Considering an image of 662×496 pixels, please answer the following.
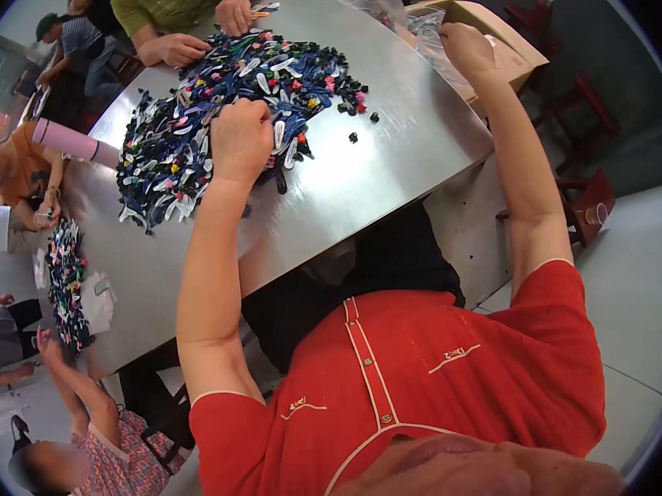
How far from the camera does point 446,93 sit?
333 mm

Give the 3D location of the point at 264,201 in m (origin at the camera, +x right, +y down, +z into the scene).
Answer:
(-0.094, -0.066, 0.351)

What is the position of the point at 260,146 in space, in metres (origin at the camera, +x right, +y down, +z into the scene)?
(-0.083, -0.121, 0.279)

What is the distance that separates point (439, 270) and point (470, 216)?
29.20 inches

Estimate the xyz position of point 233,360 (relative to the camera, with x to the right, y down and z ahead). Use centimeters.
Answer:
(-12.1, 14.2, 28.1)

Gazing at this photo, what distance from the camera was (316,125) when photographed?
105.5cm

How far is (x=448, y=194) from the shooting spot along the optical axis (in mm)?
1041

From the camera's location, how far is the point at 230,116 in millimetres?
264

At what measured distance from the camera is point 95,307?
1.282 feet

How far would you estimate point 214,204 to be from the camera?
265mm

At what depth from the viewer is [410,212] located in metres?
0.48

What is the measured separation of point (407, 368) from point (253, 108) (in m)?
0.35

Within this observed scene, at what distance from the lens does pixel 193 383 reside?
0.23 meters

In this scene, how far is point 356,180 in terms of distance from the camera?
1070mm
